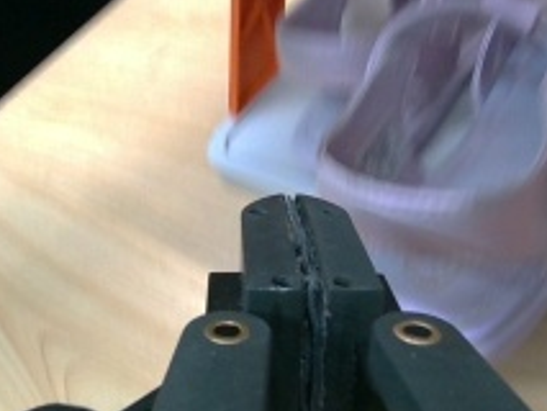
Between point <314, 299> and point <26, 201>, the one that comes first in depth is point <314, 299>.
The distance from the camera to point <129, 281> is 25.0 centimeters.
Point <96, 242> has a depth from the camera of 28.0 centimeters.
